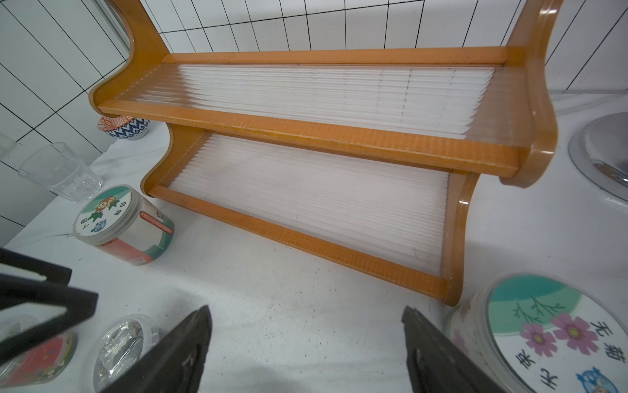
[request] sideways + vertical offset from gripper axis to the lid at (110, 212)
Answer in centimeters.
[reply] In the tool frame, pointing the fingers straight at the lid at (110, 212) calls for a shift of 26.2 centimeters left and 6.0 centimeters down.
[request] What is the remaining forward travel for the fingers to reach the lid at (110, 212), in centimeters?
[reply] Looks like 18.8 centimeters.
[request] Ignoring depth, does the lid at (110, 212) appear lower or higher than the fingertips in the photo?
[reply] In the photo, the lid at (110, 212) appears higher than the fingertips.
